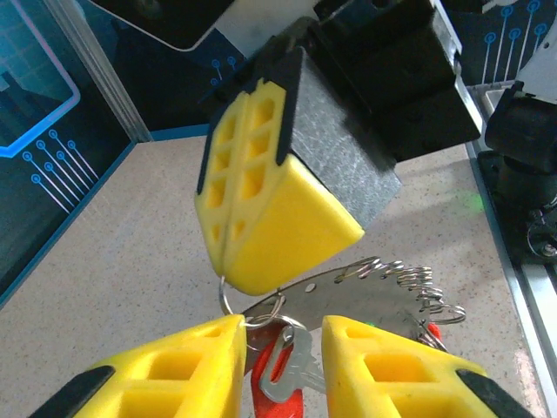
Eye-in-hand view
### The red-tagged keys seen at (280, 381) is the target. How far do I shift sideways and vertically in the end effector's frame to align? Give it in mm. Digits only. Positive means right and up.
[-1, -33]

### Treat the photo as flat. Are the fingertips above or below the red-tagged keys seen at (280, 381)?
above

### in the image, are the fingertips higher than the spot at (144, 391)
yes

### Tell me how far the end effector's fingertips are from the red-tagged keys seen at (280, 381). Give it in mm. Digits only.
34

